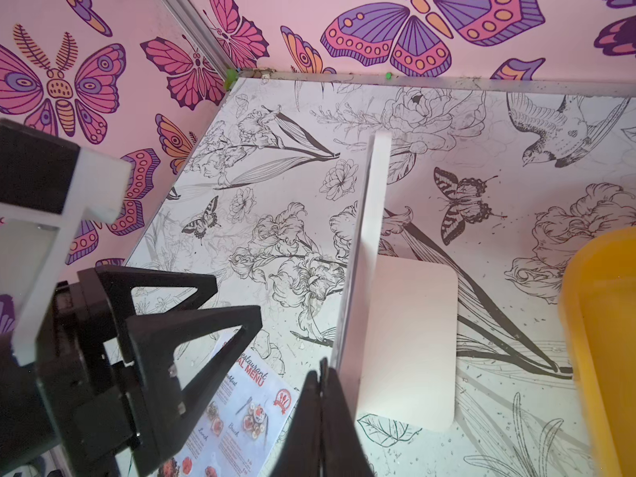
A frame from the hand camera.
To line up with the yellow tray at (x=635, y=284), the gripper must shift right.
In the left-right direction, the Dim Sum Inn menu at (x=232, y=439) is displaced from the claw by 11 cm to the left.
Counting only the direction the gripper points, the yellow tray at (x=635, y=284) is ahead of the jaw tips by 12 cm.
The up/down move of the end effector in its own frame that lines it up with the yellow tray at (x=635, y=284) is 5 cm down.
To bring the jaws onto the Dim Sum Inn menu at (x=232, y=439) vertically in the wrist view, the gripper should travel 26 cm down.
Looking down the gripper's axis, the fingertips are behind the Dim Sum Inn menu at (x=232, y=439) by 12 cm.
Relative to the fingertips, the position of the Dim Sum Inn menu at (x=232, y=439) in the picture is lower.
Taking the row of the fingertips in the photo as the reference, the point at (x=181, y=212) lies above it.
